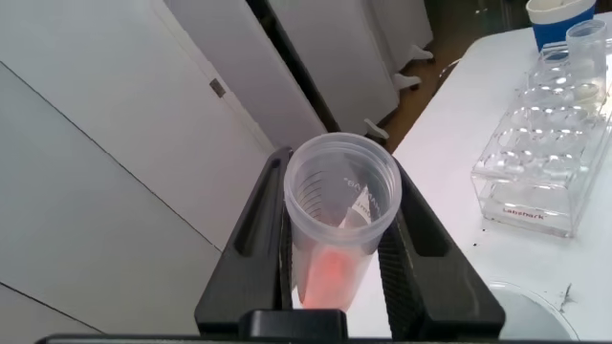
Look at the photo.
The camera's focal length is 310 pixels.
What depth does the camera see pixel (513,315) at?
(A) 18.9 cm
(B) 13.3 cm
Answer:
A
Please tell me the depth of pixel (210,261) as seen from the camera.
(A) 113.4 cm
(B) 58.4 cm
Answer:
A
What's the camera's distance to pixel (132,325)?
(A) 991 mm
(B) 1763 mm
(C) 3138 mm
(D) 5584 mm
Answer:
A
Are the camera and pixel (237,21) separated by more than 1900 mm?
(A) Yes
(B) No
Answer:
B
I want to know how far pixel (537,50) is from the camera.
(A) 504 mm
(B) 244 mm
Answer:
A
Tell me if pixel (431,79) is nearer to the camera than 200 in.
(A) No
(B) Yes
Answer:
B
